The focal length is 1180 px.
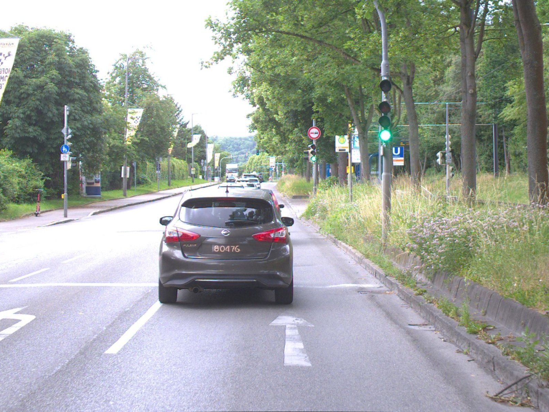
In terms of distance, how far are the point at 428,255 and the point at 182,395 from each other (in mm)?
8428

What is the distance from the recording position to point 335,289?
59.9ft

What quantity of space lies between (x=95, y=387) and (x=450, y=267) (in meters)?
7.46

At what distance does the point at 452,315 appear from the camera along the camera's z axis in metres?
13.1

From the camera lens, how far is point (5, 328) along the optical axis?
12889 millimetres

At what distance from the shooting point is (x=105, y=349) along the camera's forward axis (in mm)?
11214

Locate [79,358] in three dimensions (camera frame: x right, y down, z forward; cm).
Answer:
(-176, 136, 1063)

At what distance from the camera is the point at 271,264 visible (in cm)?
1456

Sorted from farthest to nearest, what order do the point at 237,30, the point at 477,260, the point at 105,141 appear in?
the point at 105,141 → the point at 237,30 → the point at 477,260

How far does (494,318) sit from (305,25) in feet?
90.4

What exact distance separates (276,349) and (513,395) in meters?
3.24

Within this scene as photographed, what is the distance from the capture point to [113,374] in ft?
31.9

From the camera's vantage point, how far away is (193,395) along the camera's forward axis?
8.82 m

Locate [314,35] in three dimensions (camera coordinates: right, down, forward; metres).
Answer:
(1.21, -5.11, 35.53)

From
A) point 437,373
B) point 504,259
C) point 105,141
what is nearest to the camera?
point 437,373

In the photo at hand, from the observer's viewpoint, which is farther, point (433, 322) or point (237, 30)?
point (237, 30)

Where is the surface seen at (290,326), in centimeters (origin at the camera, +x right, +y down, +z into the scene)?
(18, 136, 1331)

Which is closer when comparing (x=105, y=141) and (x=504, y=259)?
(x=504, y=259)

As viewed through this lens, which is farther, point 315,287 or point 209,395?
point 315,287

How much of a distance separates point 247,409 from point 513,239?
636 cm

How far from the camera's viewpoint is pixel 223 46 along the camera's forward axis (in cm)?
3473

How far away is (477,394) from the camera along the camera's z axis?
29.2ft

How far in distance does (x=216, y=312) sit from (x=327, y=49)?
29.5 metres
